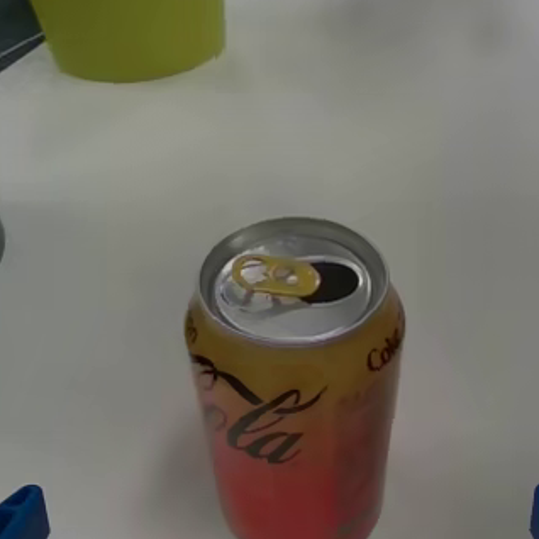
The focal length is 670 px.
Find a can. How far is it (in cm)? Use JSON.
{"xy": [299, 412], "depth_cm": 18.5}
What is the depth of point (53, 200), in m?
0.439
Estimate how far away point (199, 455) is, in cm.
29.4
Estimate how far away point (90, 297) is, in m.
0.370
